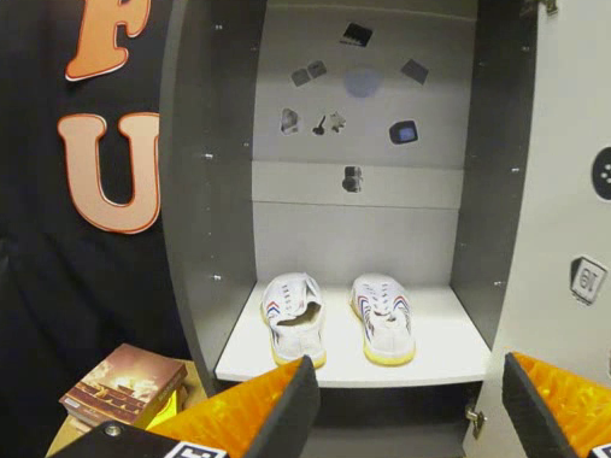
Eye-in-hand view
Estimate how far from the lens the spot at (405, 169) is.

The camera is separated from the spot at (405, 169) by 60.0 centimeters.

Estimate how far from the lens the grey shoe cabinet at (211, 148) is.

The camera is separated from the grey shoe cabinet at (211, 148) by 42.4 centimeters.

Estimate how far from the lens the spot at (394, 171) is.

The camera is separated from the spot at (394, 171) by 60.2 centimeters.

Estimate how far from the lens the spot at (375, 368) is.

The camera is separated from the spot at (375, 368) by 42.9 centimeters.

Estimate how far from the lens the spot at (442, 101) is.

The camera is separated from the spot at (442, 101) by 56.8 centimeters.

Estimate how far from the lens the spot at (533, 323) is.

The camera is separated from the spot at (533, 323) by 29.7 centimeters.

